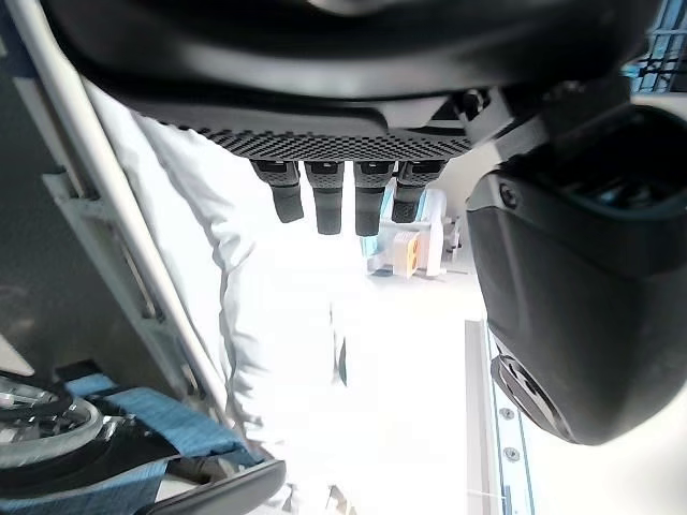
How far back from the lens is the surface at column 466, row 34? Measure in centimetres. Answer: about 4.3 centimetres
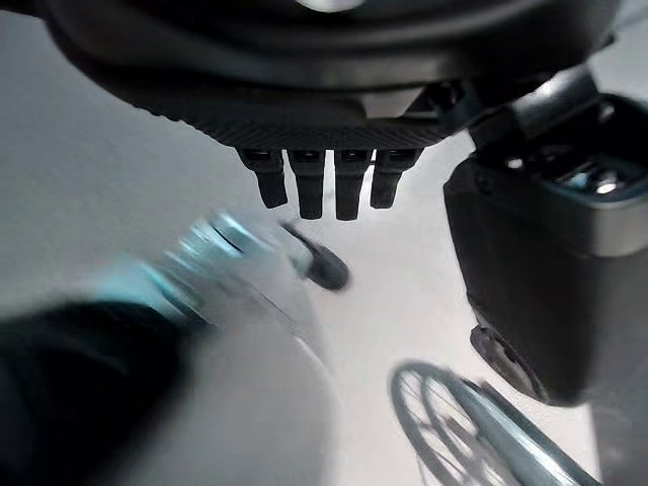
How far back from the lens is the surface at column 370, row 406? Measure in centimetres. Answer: about 58.1 centimetres
